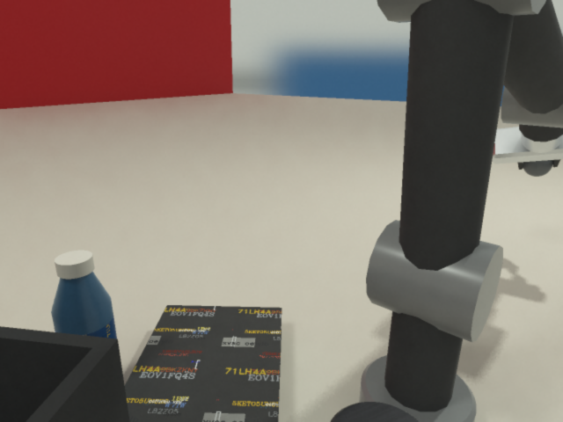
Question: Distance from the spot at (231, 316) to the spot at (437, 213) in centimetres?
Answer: 29.3 cm

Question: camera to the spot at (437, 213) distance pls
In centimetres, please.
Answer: 28.7 cm

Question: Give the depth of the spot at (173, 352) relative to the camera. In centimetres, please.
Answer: 42.7 cm

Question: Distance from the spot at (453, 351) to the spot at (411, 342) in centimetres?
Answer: 3.5 cm

